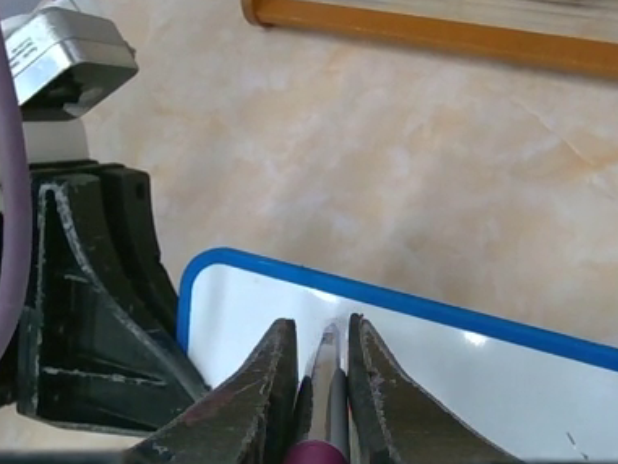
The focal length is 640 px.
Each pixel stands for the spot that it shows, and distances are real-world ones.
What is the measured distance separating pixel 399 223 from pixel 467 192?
1.80 inches

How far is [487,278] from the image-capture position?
0.357 metres

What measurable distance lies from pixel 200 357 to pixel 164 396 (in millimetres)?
20

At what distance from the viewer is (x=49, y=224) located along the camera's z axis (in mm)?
241

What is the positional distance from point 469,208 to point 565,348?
0.201 meters

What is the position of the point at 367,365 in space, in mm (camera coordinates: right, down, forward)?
(10, 24, 111)

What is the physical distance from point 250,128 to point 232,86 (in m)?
0.050

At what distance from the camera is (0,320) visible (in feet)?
0.592

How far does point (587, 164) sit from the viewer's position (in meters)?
0.366

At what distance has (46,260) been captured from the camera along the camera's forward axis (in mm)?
240

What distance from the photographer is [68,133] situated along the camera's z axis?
274mm

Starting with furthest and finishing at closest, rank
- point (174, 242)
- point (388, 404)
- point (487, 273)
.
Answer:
point (174, 242) > point (487, 273) > point (388, 404)

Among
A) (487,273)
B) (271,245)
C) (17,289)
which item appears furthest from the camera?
(271,245)

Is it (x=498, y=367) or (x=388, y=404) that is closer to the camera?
(x=388, y=404)

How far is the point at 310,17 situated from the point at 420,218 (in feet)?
0.615

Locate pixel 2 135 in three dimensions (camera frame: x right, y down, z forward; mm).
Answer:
(-83, -26, 177)

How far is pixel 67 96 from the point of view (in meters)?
0.253

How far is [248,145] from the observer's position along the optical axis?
18.55 inches

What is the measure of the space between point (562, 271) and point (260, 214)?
200mm

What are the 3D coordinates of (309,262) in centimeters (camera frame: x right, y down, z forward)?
(0.0, 1.9, 40.6)

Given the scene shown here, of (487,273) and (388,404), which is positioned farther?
(487,273)

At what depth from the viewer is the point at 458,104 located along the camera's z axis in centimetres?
42.0

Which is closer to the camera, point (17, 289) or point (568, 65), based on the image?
point (17, 289)
